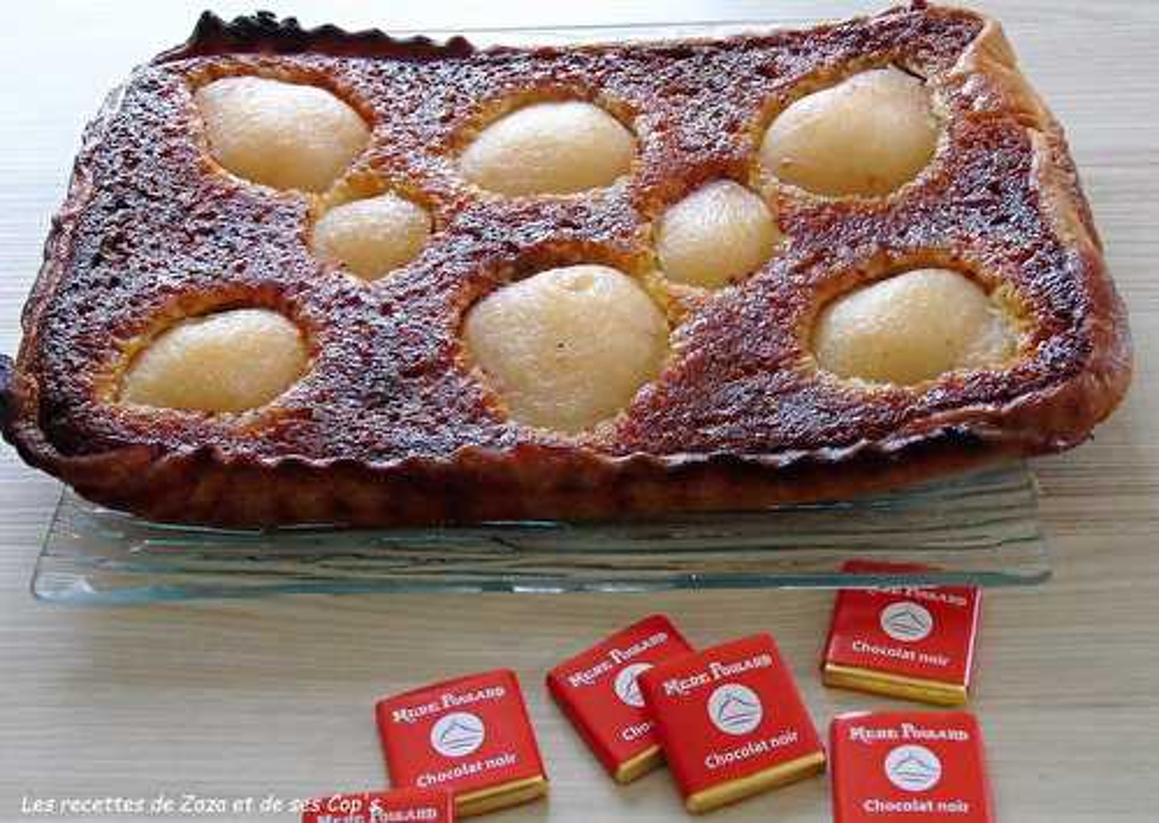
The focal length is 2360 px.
Operator: In this picture, how far from the camera is the spot at column 404, row 170?
Robot: 71.6 cm
Operator: Which sits in front relative to the camera, the spot at column 323, row 89 or the red chocolate wrapper @ column 731, row 722?
Robot: the red chocolate wrapper @ column 731, row 722
Operator: Find the depth of the glass serving tray @ column 555, row 548.
Robot: 62.9 cm
